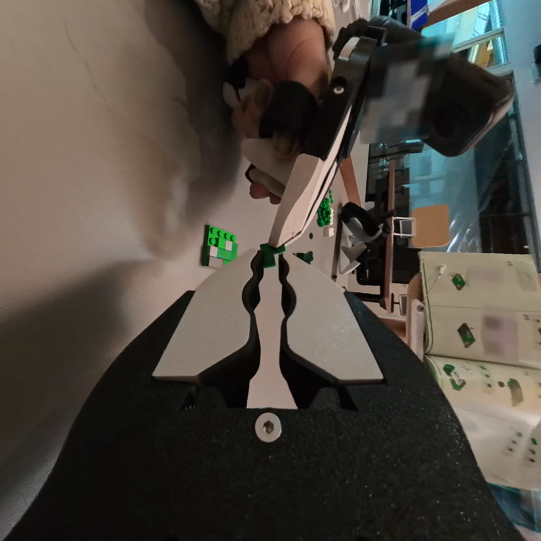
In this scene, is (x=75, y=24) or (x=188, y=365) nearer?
(x=188, y=365)

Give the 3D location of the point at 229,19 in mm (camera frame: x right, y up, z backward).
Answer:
(-27, 169, -152)

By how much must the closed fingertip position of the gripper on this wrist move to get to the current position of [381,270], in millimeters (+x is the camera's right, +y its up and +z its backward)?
(859, -9, -1606)

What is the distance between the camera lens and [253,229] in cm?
23.2

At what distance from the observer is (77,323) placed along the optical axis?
106 mm

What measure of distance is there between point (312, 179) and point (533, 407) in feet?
1.687

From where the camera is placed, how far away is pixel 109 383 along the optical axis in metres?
0.061

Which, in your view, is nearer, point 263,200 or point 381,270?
point 263,200

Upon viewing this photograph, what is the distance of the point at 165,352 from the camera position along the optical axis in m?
0.069

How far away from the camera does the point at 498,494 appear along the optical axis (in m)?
2.650

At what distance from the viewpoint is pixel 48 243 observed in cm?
9.6

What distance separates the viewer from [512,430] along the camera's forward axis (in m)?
0.360

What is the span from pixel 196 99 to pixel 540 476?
0.691m

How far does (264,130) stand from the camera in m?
0.141

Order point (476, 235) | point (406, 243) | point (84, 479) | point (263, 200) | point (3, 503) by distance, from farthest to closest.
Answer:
point (476, 235), point (406, 243), point (263, 200), point (3, 503), point (84, 479)

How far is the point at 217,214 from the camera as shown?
0.610ft

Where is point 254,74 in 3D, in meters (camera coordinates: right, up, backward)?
(-0.012, 0.145, -0.169)

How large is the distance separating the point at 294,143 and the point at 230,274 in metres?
0.091

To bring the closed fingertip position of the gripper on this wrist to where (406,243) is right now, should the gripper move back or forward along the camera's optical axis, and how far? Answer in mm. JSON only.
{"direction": "forward", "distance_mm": 2428}

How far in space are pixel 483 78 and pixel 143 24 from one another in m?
0.202

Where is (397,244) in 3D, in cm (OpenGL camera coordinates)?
(147.6, 29.9, -263.3)

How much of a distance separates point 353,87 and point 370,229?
460 mm

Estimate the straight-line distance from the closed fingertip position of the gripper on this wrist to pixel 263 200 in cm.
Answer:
12.4

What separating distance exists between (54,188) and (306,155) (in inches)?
4.73

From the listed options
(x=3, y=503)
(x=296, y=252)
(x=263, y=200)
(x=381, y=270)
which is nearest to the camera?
(x=3, y=503)

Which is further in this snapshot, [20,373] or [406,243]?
[406,243]

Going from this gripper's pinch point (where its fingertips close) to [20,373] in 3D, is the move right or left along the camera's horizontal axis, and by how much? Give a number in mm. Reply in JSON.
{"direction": "left", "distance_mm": 99}
